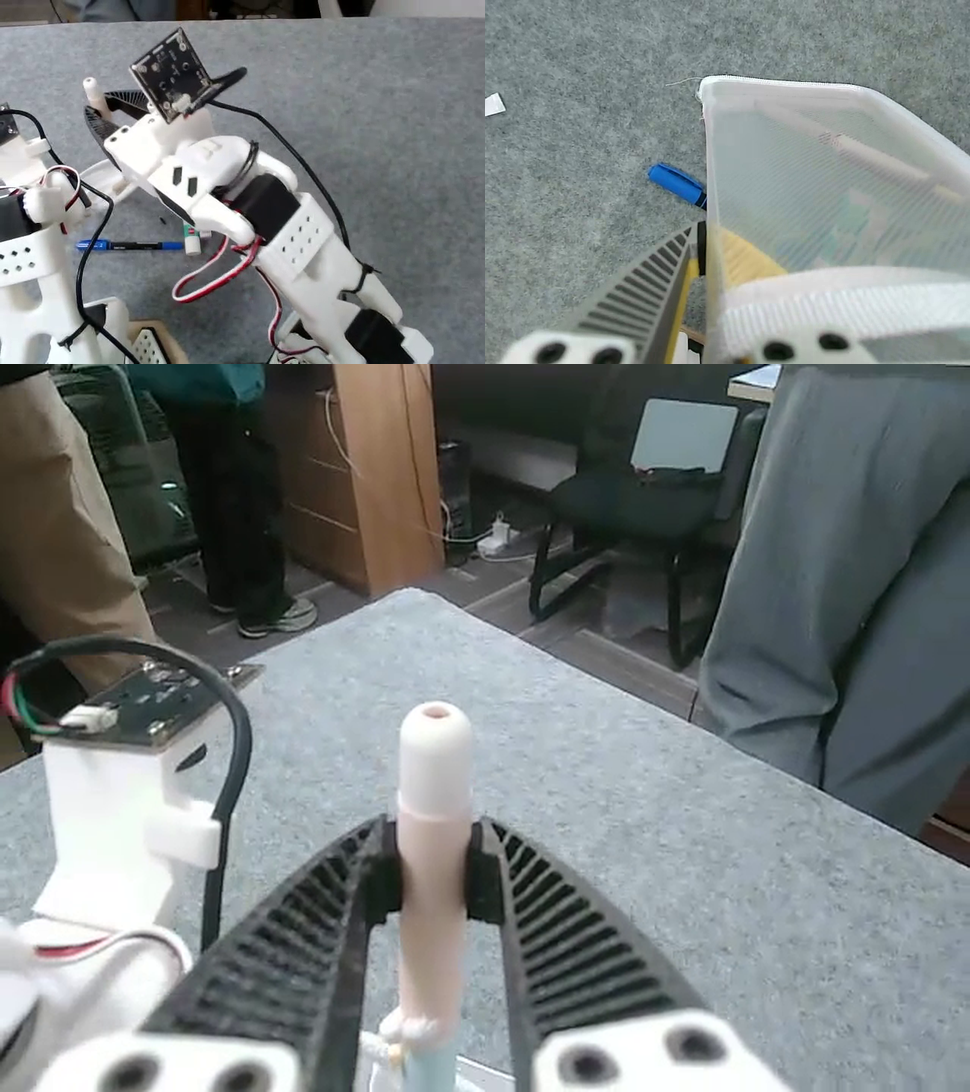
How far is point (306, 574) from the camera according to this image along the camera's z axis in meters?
1.992

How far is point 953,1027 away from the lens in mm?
359

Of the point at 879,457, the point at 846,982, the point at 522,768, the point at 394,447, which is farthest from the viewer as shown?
the point at 394,447

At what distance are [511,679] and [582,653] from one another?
1061 millimetres

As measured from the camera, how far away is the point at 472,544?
2.065 m

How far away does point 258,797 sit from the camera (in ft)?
1.636

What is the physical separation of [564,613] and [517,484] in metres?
0.526

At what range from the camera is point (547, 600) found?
5.928ft

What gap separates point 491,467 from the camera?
6.846 feet

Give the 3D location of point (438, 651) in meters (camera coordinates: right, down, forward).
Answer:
(-0.035, -0.061, 0.628)

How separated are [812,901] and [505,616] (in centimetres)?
139.4

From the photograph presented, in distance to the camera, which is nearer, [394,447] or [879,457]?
[879,457]

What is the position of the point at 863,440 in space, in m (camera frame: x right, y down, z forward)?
(0.325, -0.233, 0.582)

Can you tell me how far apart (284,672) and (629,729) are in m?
0.304

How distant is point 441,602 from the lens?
0.690 metres

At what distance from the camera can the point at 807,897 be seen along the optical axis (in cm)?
42.2

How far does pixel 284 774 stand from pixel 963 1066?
447 mm

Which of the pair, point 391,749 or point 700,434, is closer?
point 391,749

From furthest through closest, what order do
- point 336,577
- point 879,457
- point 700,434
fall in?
point 336,577
point 700,434
point 879,457

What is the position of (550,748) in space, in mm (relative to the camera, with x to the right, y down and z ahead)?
(57, 23, 526)

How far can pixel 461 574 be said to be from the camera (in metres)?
1.937

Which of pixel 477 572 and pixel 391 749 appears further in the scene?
pixel 477 572

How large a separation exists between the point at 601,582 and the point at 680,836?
149.4 cm
